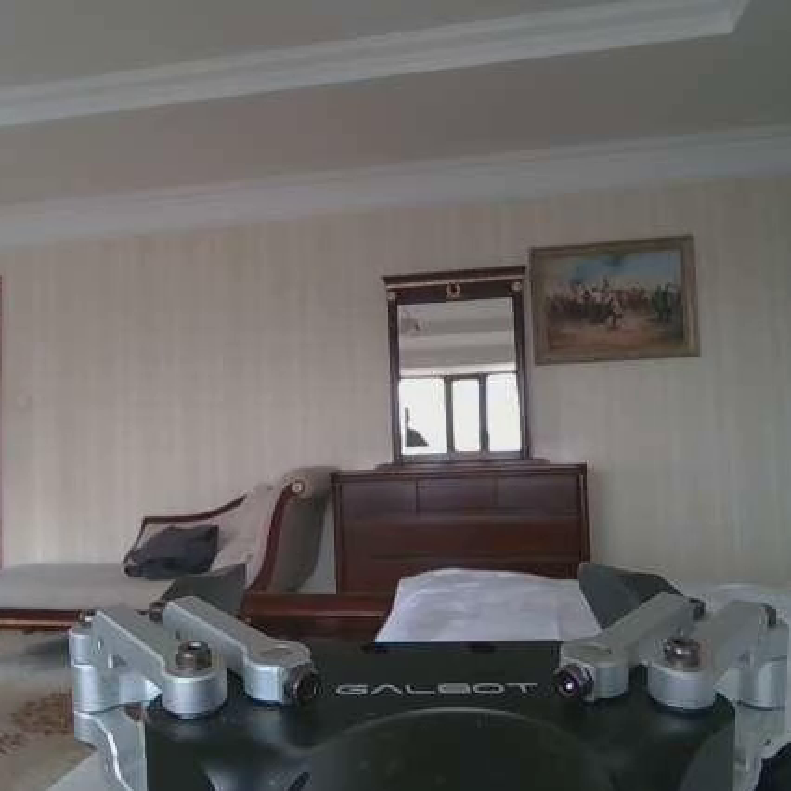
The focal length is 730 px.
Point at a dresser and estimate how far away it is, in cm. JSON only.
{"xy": [513, 517], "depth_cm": 328.4}
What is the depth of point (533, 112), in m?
3.345
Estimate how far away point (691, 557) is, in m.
3.581
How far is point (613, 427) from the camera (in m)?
3.685
